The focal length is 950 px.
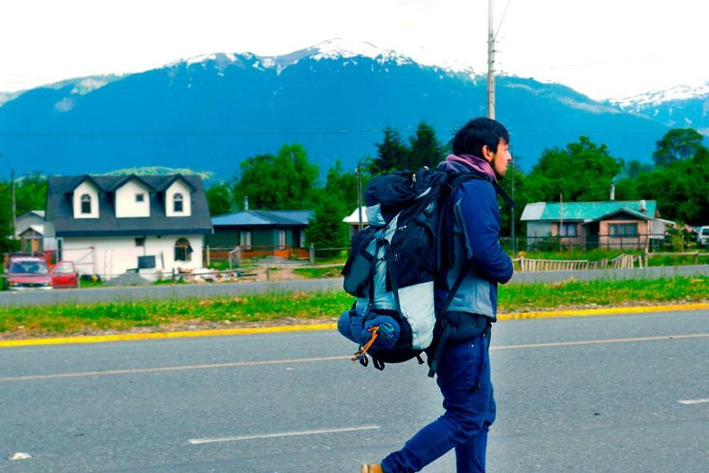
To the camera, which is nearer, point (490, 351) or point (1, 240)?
point (490, 351)

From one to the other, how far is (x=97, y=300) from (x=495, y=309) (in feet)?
57.9

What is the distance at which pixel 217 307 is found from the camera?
1608cm

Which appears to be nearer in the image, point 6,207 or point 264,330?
point 264,330

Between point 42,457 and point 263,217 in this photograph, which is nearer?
point 42,457

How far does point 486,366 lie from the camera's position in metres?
4.47

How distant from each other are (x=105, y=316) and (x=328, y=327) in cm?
369

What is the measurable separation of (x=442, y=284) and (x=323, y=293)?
52.5ft

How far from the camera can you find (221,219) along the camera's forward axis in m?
76.7

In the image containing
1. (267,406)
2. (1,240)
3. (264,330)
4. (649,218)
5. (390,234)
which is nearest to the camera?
(390,234)

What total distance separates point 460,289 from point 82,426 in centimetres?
382

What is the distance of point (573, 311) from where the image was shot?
1523cm

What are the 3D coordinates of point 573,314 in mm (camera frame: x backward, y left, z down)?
(-15111, -3500, 1250)

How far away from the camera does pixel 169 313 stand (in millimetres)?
15402

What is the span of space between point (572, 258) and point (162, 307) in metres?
38.6

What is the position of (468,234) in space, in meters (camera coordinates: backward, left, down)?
(-4.31, -0.52, -0.01)

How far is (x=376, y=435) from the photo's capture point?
654 cm

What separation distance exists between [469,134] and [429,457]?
1559mm

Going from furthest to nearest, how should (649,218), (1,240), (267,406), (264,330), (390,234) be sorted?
(649,218)
(1,240)
(264,330)
(267,406)
(390,234)

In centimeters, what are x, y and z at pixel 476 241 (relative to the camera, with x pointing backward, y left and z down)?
(-429, -55, 2)

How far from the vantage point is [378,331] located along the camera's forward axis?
4.32 meters

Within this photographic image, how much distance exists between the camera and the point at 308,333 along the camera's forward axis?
13352 millimetres

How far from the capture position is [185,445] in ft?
21.1
